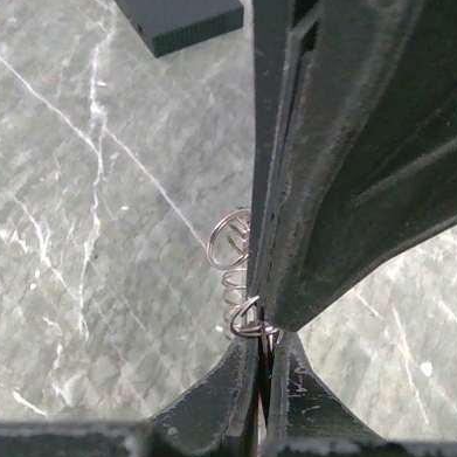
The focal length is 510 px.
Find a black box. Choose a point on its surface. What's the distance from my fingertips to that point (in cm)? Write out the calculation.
Where the fingertips would meet: pixel (272, 338), depth ≈ 14.9 cm
Black box: pixel (175, 21), depth ≈ 47.8 cm
Ahead = object depth - fingertip depth = 47.8 - 14.9 = 32.9 cm
Right of the fingertips ≈ -10.6 cm
Down from the fingertips ≈ -26.3 cm
Straight-line distance = √(ahead² + right² + down²) = √(32.9² + (-10.6)² + (-26.3)²) = 43.4 cm
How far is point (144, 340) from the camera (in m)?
0.37
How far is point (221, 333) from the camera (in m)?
0.38
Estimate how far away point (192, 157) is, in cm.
44.4
